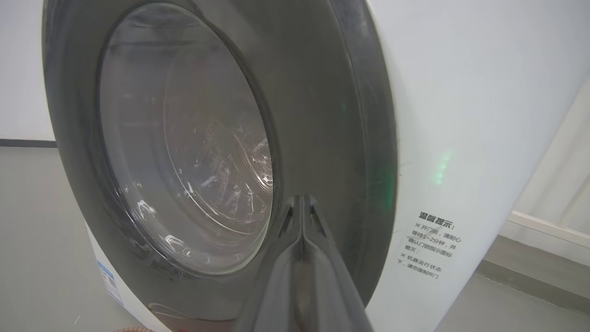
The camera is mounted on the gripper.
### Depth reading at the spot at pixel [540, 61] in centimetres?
Maybe 10.9 cm.

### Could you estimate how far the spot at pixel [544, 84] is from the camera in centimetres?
11.1 cm.

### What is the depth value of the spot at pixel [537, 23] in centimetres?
Roughly 10.8 cm from the viewpoint.

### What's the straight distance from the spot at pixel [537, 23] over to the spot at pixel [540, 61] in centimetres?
~2.0 cm

